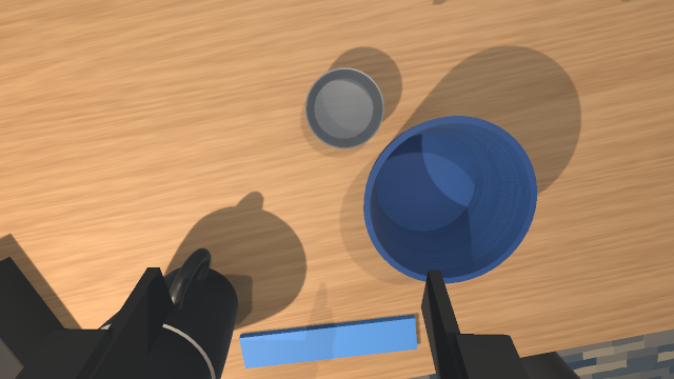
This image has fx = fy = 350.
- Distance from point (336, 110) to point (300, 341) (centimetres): 21.6 centimetres
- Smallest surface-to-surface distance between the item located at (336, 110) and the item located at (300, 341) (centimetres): 16.8 centimetres
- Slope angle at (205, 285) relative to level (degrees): 84 degrees
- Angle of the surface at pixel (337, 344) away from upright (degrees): 90 degrees
